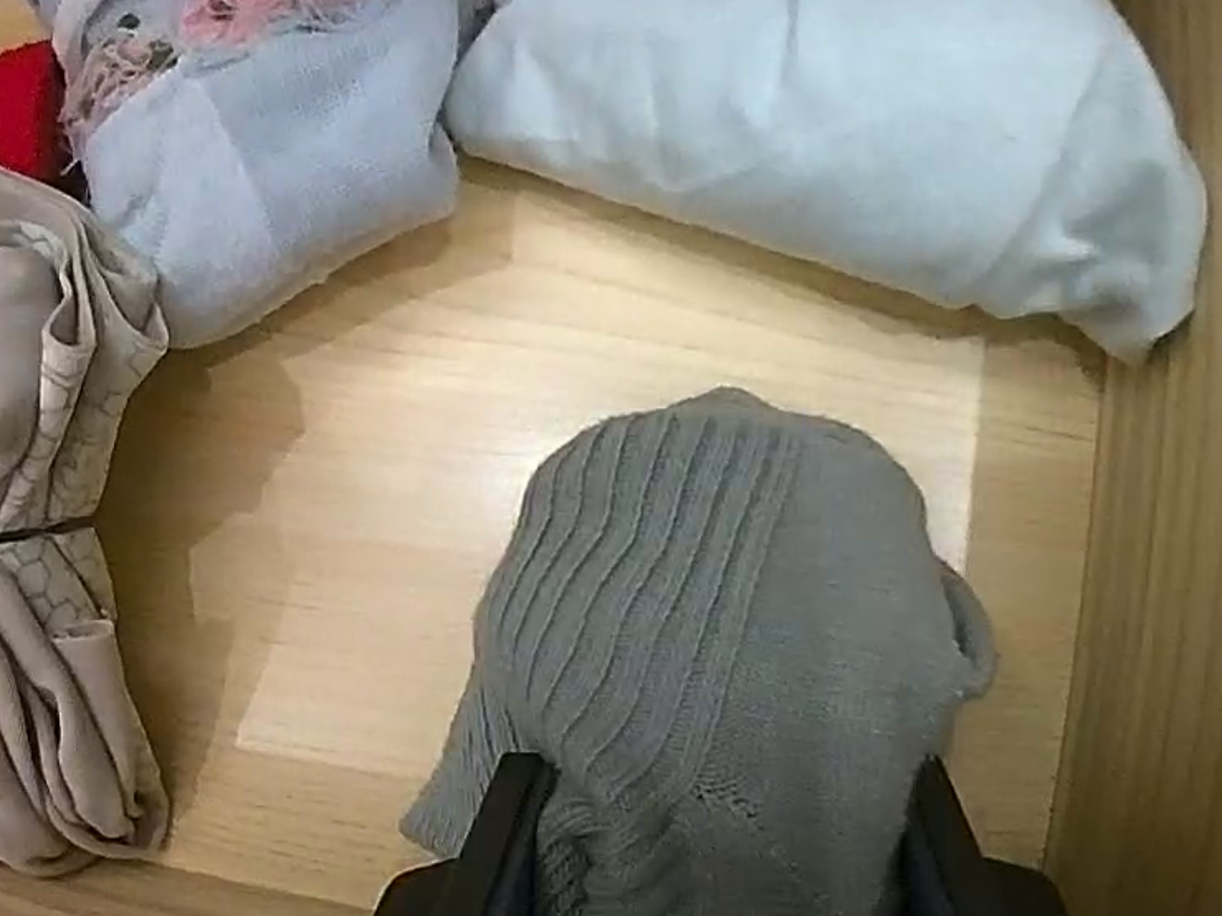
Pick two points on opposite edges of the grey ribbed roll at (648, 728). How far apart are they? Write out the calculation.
Physical span ≈ 5.4 cm
Edge pixels: (463, 689), (912, 784)
Span in the image = sqrt((912 - 463)^2 + (784 - 689)^2) = 459 px
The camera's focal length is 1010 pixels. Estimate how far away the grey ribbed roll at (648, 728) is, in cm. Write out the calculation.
Depth = focal length * physical span / span in the image = 1010 * 5.4 / 459 = 11.9 cm
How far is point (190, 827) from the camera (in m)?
0.167
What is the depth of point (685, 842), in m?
0.103
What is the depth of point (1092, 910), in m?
0.142
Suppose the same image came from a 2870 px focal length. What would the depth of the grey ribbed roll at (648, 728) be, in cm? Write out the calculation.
Depth = focal length * physical span / span in the image = 2870 * 5.4 / 459 = 33.8 cm
